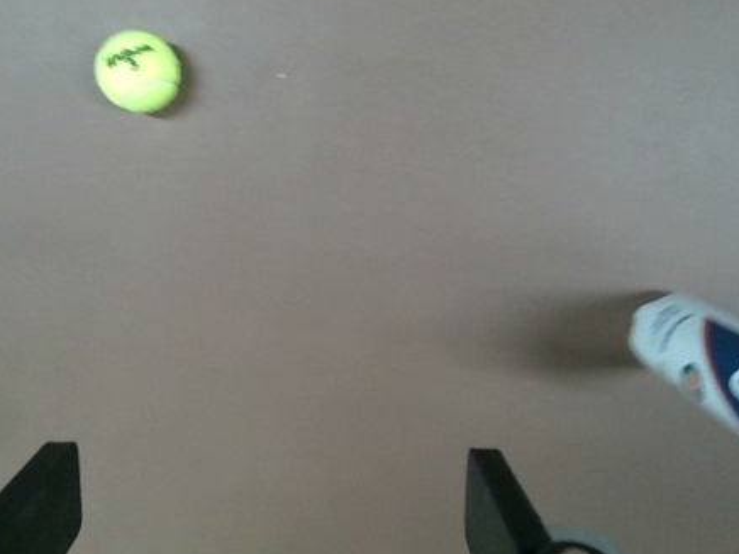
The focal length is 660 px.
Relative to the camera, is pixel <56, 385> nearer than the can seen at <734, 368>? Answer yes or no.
No

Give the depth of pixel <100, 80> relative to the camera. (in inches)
20.9 inches

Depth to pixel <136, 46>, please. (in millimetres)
521 millimetres

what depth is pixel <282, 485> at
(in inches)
26.3 inches

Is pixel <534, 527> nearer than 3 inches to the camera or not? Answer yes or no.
No

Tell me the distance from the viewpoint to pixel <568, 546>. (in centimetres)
11.6 centimetres

